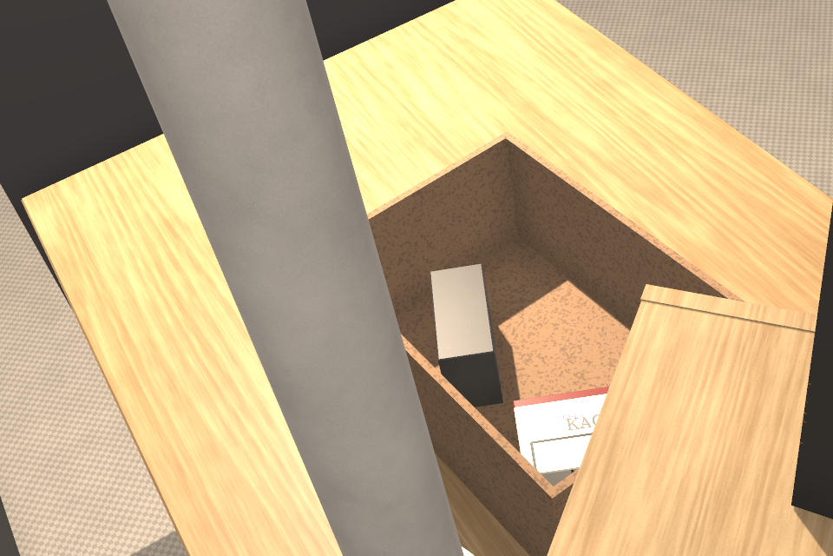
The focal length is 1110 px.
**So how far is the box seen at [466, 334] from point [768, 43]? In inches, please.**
71.9

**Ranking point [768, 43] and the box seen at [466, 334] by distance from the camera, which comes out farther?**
point [768, 43]

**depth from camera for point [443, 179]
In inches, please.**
35.9

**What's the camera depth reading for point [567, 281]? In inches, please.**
38.0

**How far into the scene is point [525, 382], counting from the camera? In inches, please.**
35.3

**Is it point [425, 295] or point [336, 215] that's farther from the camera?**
point [425, 295]

